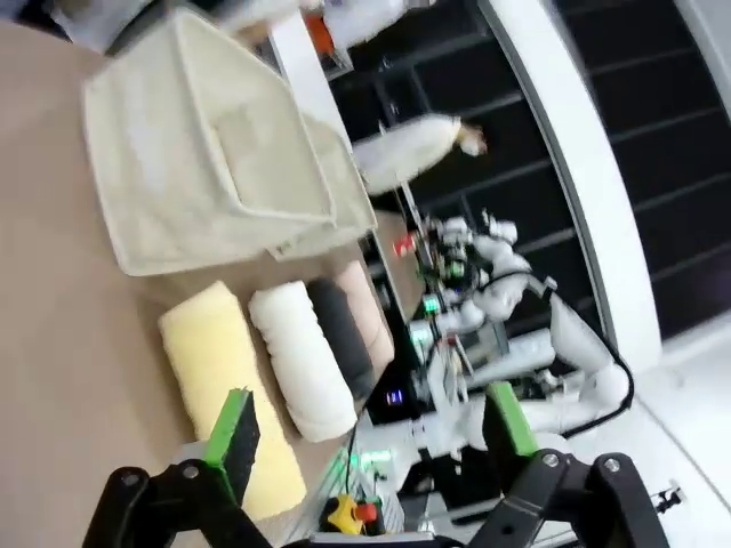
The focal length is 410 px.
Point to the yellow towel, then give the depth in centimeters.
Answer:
(216, 377), 33.9 centimeters

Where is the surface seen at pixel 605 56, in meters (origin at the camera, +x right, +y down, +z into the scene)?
(2.626, -2.432, 3.481)

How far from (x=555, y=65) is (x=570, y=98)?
404 mm

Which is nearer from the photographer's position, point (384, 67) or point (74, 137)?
point (74, 137)

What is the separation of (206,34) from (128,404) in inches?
14.50

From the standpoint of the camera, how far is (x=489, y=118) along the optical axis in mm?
4202

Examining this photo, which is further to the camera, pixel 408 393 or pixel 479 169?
pixel 479 169

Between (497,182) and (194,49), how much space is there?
4.337 metres

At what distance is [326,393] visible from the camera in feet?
1.657

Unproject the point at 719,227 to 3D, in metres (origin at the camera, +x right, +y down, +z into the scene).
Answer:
(3.964, -0.587, 3.366)

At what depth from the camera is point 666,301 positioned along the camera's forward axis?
365.2 cm

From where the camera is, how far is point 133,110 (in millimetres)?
306

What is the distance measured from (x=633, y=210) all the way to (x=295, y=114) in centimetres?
430.0

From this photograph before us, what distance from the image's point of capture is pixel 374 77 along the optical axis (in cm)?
433.1

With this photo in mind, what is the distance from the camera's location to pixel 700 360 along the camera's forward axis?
125.82 inches

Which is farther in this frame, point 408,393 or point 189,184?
point 408,393

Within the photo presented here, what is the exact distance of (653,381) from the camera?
3.374 m

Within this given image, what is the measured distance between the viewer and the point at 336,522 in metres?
0.728
